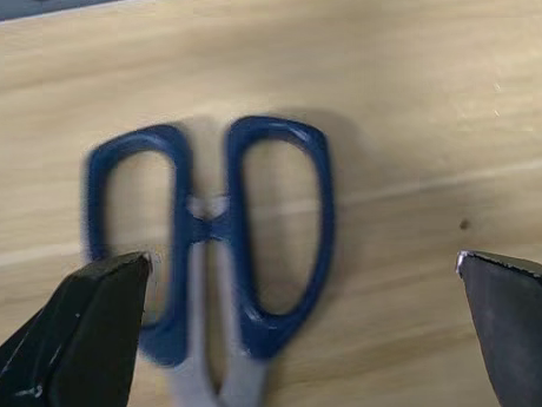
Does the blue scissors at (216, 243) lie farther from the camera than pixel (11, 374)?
Yep

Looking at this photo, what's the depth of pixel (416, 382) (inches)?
5.3 in

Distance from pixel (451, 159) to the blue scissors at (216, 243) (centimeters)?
8.3 cm

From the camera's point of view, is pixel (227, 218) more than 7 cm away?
Yep

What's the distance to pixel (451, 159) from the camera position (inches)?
6.2 in

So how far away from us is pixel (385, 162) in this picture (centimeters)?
15.7 cm

